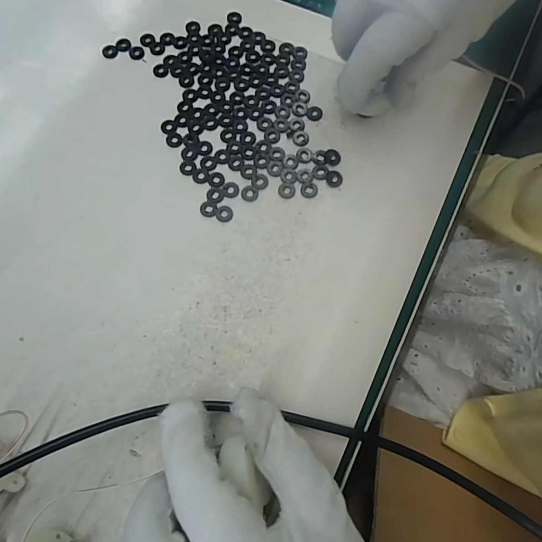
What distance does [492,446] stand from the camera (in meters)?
0.289

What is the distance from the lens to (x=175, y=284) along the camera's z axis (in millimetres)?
211

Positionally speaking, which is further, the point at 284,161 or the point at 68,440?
the point at 284,161

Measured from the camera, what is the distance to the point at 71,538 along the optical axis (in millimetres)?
172

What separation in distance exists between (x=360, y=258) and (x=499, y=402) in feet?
0.482

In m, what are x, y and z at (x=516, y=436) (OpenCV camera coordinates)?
(0.158, 0.106, 0.232)

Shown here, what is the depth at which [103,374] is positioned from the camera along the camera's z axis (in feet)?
0.650

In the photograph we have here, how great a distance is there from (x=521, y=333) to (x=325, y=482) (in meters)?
0.171

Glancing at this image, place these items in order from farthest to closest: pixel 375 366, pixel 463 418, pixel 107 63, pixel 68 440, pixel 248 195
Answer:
pixel 463 418 > pixel 107 63 > pixel 248 195 > pixel 375 366 > pixel 68 440

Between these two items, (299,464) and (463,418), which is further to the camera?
(463,418)

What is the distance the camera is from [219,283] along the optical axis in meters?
0.211

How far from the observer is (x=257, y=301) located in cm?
20.7

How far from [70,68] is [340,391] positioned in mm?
284

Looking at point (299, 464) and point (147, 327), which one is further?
point (147, 327)

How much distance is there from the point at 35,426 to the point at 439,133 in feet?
0.962

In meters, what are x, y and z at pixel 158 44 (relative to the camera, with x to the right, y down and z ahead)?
(-0.080, -0.162, 0.258)

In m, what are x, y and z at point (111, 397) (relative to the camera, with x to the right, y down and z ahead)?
(-0.086, 0.068, 0.194)

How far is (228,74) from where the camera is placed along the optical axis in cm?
25.1

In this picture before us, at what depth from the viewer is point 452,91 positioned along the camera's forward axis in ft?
0.786

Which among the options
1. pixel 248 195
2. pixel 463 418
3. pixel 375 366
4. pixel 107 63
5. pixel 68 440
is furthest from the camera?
pixel 463 418

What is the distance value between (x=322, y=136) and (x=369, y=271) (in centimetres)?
9.6

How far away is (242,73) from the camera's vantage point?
0.251 m

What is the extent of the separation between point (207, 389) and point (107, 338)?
64 millimetres
